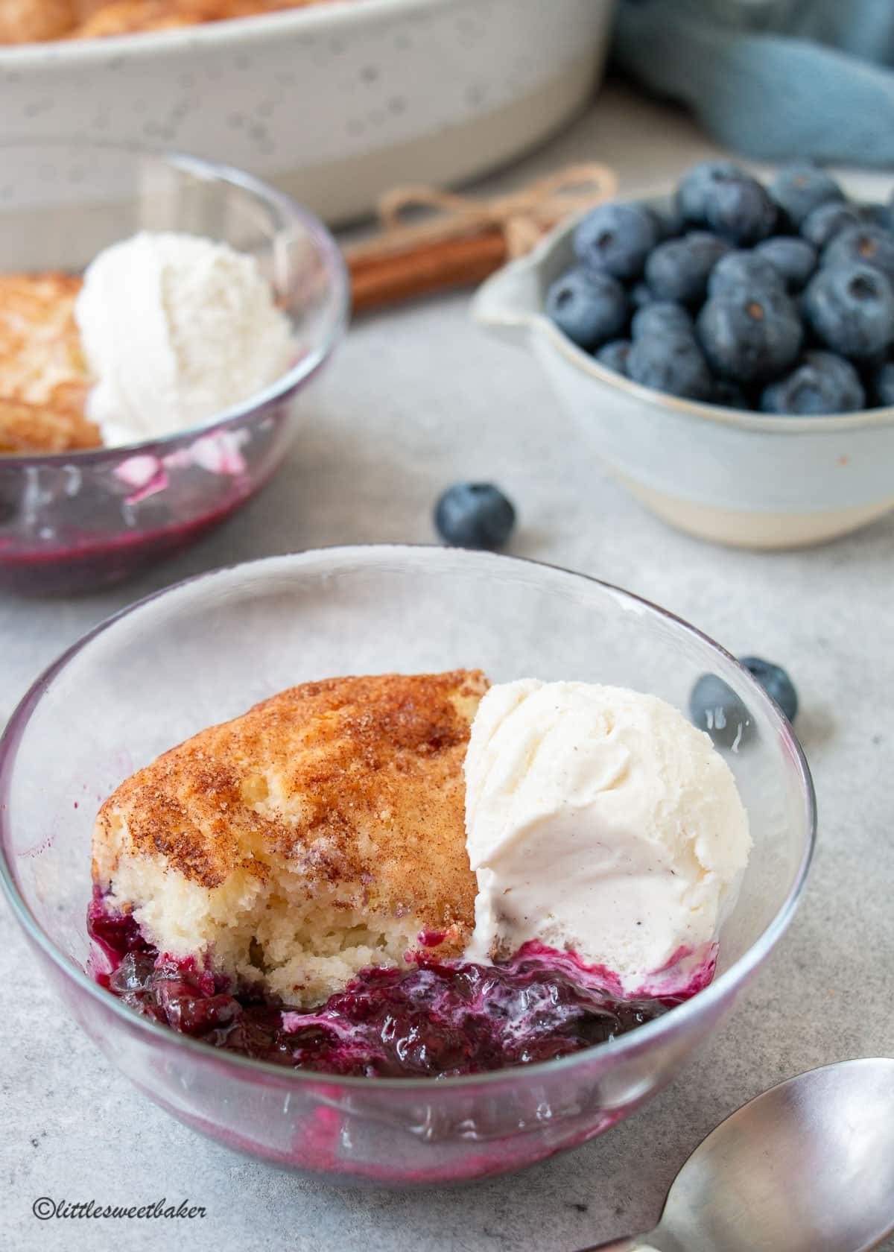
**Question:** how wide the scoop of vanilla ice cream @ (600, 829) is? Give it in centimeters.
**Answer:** About 4.9 centimetres.

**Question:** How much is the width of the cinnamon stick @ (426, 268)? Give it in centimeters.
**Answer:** About 1.2 centimetres.

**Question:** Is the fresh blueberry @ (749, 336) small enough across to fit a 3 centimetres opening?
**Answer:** Yes.

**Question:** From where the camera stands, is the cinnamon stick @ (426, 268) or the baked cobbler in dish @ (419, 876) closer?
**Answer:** The baked cobbler in dish.

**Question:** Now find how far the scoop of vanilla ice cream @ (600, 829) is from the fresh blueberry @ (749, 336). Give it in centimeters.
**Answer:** About 13.8 centimetres.

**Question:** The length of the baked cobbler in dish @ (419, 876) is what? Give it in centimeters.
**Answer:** About 10.2 centimetres.

